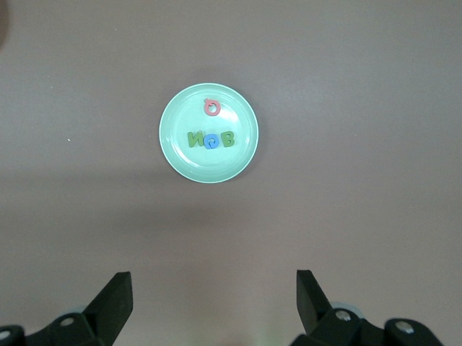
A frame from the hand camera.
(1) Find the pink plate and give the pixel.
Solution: Not visible
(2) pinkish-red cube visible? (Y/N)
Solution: N
(3) How wide is the mint green plate, so I know how far to open the claw?
Solution: 19.8 centimetres
